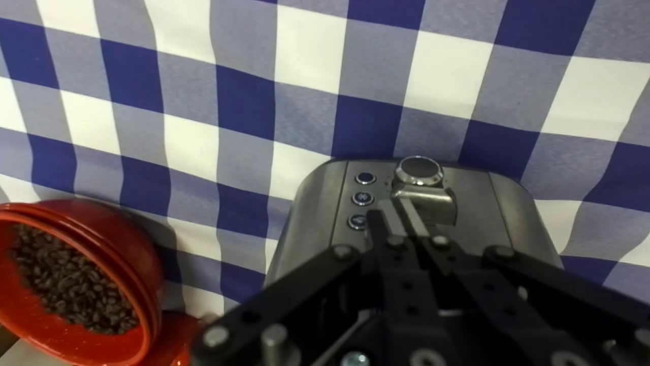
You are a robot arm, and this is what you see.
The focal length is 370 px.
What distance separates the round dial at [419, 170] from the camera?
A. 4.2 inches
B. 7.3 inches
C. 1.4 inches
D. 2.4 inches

B

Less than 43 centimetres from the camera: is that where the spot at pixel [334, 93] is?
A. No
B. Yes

B

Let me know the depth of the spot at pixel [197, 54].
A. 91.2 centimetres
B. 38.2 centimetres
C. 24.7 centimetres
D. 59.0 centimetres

C

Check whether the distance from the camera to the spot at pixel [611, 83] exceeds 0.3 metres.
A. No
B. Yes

A

